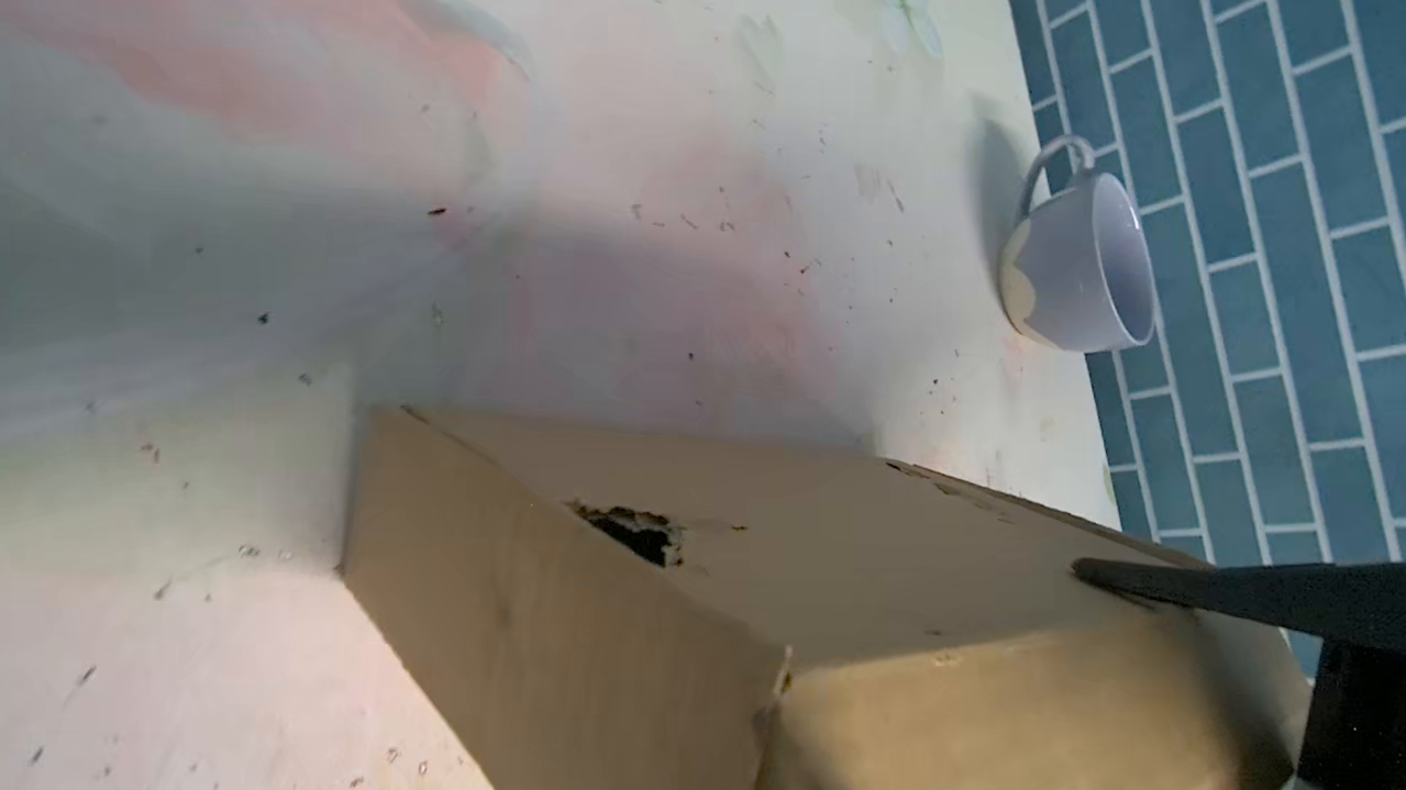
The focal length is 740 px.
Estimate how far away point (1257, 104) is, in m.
0.616
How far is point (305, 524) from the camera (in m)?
0.217
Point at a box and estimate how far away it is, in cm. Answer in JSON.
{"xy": [724, 644], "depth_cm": 10.6}
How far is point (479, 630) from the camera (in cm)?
16.2
